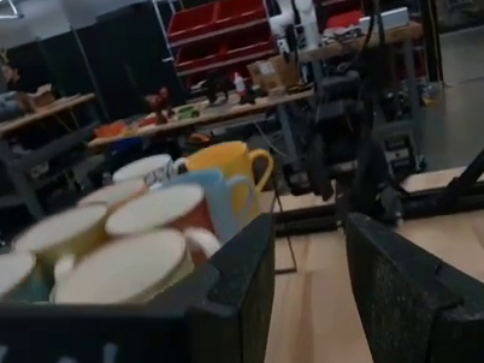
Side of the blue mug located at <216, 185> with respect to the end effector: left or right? Left.
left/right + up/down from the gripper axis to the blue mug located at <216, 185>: 8.8cm to the left, 12.1cm down.
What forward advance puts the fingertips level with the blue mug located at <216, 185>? About 32.3cm.
